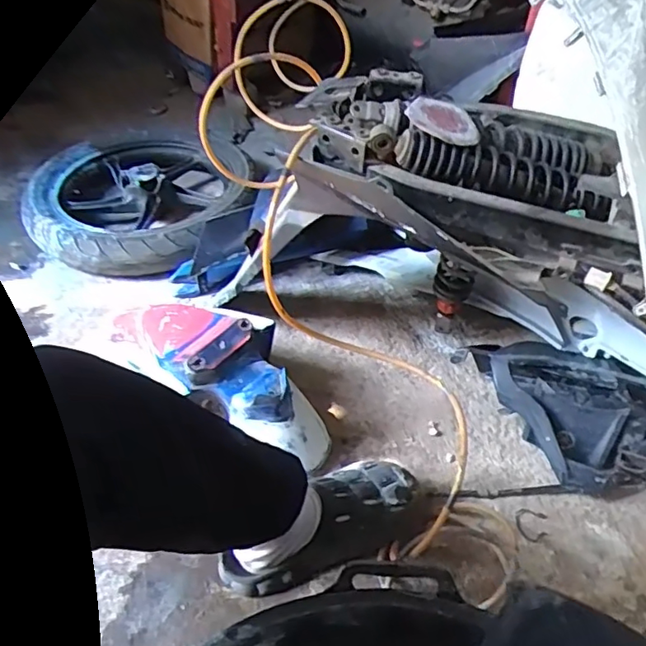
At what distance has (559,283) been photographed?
0.908 metres

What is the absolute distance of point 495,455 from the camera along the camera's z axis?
85.3 centimetres

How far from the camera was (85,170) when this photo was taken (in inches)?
48.54

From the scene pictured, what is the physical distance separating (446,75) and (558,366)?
64.4 centimetres

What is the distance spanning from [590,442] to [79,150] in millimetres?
1112

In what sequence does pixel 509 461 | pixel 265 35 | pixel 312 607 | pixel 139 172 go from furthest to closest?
pixel 139 172, pixel 265 35, pixel 509 461, pixel 312 607

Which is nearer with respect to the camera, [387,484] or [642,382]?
[387,484]

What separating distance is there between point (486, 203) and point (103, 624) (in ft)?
2.085

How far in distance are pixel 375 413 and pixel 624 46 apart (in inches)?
22.20

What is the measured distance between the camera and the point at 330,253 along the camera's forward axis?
1.117 meters

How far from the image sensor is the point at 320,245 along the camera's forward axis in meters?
1.135

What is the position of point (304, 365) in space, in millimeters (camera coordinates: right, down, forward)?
(-30, 69, 956)

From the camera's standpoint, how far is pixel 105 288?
108.4 centimetres

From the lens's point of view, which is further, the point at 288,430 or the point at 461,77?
the point at 461,77

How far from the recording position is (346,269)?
1104mm

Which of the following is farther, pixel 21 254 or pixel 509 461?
pixel 21 254

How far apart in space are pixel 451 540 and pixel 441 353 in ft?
1.108

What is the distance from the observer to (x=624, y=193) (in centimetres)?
54.3

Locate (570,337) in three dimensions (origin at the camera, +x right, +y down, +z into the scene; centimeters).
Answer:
(39.5, 2.3, 93.7)

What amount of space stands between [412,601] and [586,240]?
38.1cm

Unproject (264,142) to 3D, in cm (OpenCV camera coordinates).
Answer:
(-14.4, -44.7, 145.9)

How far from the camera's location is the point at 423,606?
52.6cm

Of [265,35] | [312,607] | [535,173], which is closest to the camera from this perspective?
[312,607]
